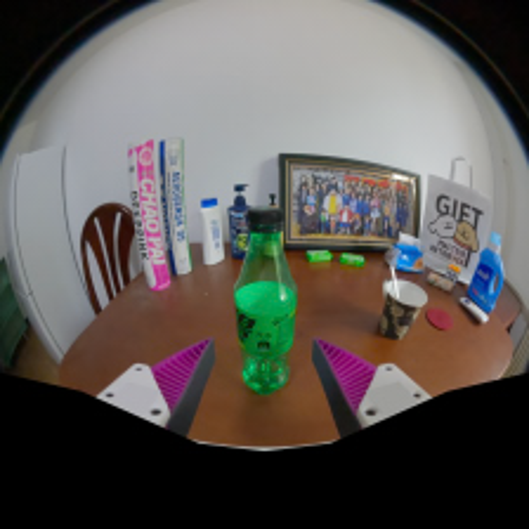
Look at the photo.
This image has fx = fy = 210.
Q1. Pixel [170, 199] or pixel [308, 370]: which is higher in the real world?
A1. Pixel [170, 199]

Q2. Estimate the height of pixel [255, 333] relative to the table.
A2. About 0.134 metres

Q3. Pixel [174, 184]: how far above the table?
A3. About 0.266 metres

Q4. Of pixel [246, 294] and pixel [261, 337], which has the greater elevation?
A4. Pixel [246, 294]

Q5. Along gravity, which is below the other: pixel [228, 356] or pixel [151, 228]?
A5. Pixel [228, 356]

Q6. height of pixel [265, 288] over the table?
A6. About 0.181 metres

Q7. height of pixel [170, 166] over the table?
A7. About 0.319 metres

